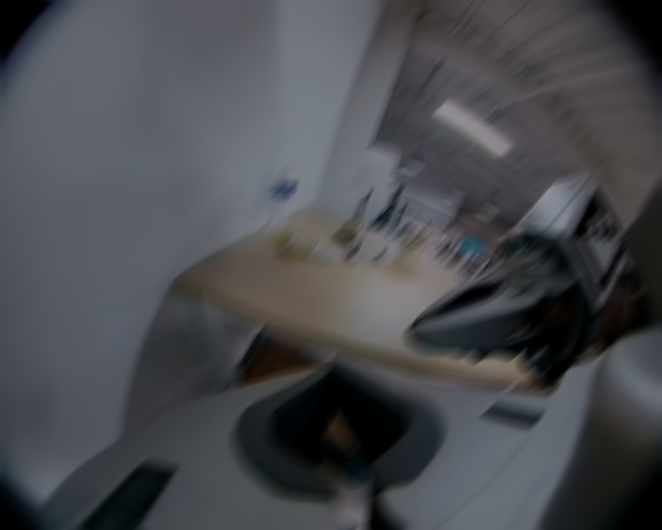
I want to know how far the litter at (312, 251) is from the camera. 18.5 inches
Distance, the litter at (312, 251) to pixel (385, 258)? 11.7 inches
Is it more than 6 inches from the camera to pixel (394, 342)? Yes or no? yes
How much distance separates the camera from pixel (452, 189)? 188.4 inches
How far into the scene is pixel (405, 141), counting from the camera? 169.8 inches
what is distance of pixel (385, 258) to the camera 24.5 inches
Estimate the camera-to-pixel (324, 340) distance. 10.6 inches
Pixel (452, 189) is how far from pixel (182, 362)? 268.9 inches
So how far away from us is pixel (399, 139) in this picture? 169.9 inches
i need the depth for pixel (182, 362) 12.2 inches
